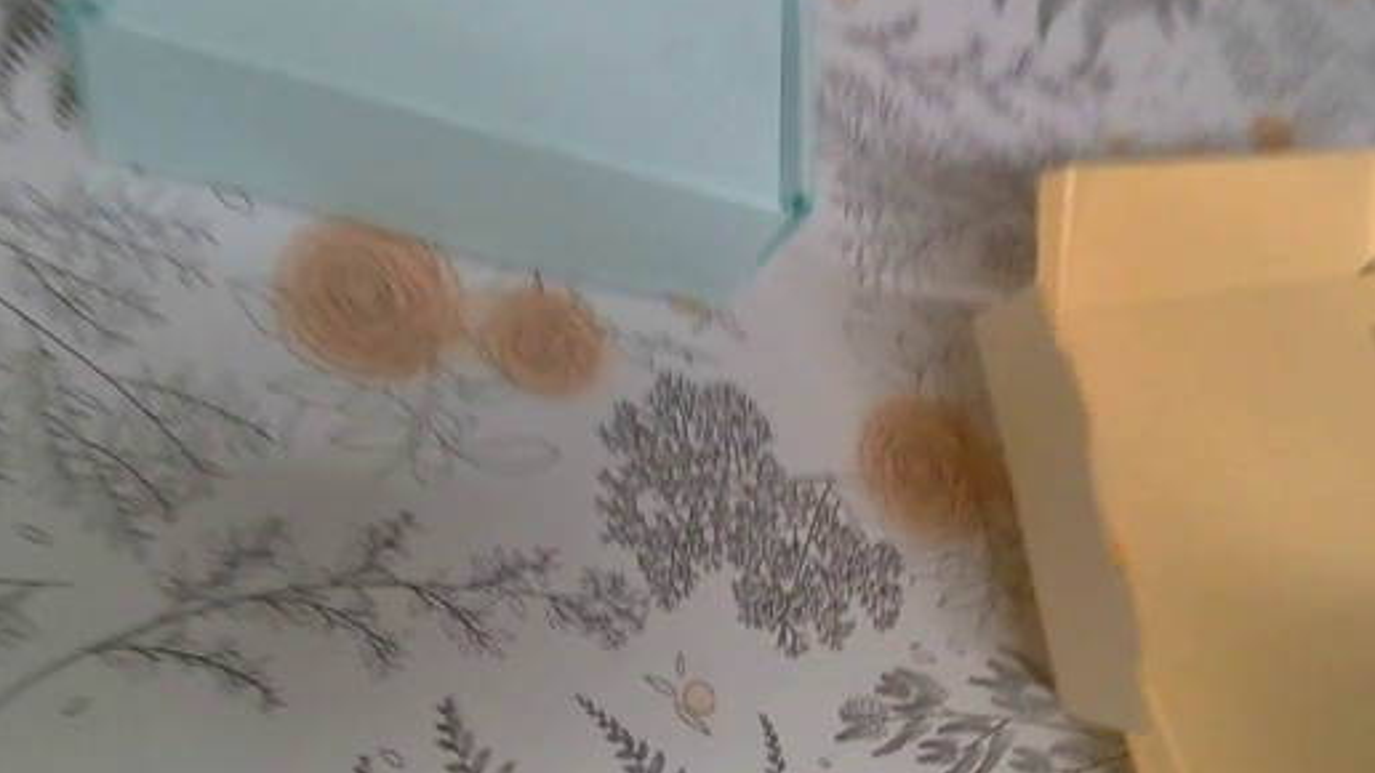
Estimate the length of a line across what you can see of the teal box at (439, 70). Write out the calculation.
Actual size ~ 15.6 cm
Endpoints: (78, 70), (811, 70)
Size in pixels = 811 - 78 = 733 px
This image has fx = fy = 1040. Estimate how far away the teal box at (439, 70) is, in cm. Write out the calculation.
Distance = focal length * actual size / size in pixels = 1040 * 15.6 / 733 = 22.1 cm
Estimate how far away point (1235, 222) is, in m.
0.309
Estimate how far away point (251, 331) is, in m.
0.223
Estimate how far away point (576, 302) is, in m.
0.254
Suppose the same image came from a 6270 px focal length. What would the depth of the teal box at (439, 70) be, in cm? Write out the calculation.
Distance = focal length * actual size / size in pixels = 6270 * 15.6 / 733 = 133.4 cm
